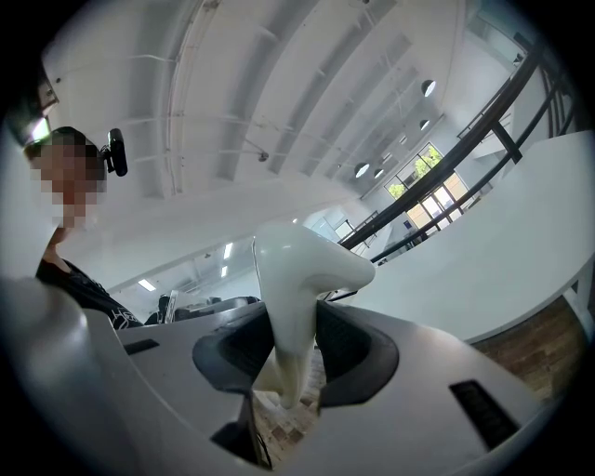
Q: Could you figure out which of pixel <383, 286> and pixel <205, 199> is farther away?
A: pixel <205, 199>
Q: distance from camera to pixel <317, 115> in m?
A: roughly 3.36 m
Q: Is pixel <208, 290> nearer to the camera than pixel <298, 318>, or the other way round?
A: pixel <298, 318>
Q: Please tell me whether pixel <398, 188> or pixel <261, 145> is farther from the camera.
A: pixel <398, 188>
